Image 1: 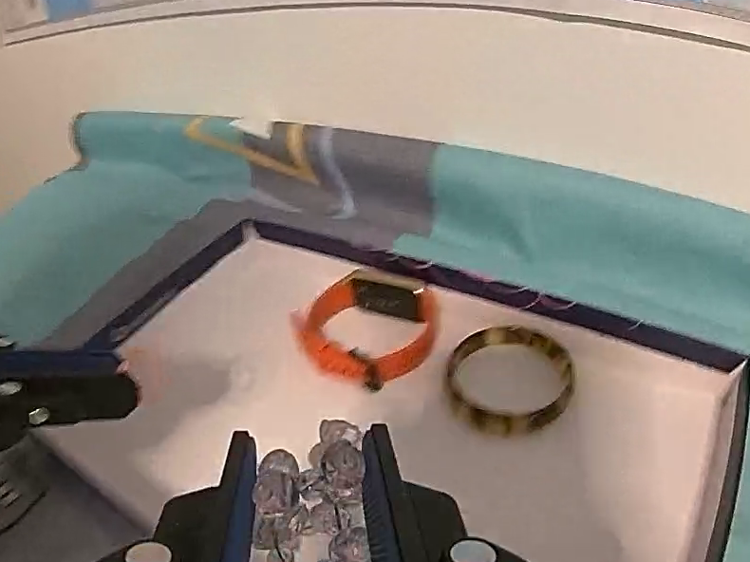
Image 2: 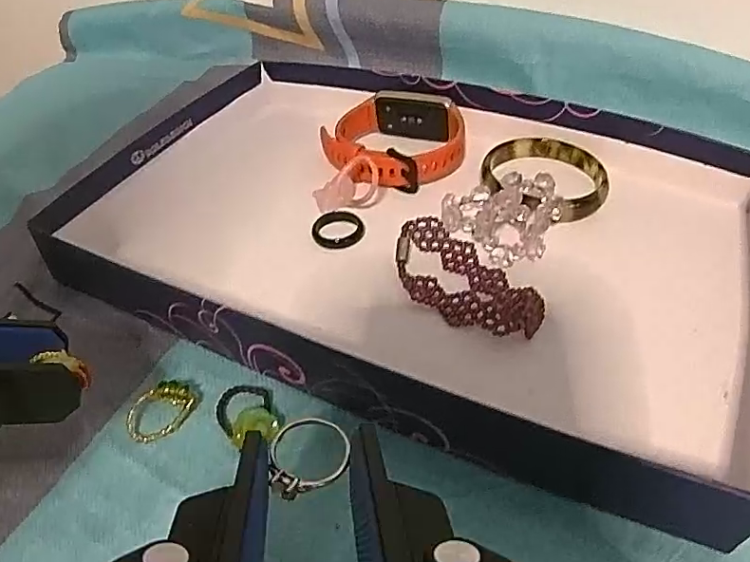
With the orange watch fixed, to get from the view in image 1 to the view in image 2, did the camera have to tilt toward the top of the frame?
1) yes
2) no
2)
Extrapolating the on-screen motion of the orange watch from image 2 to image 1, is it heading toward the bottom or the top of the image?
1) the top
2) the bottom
2)
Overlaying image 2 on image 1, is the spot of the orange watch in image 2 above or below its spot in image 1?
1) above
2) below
1)
